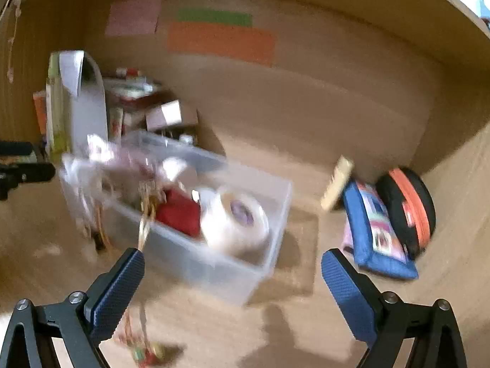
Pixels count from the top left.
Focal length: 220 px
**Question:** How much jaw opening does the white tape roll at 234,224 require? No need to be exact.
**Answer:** 6 cm

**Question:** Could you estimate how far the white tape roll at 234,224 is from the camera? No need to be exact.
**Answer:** 18 cm

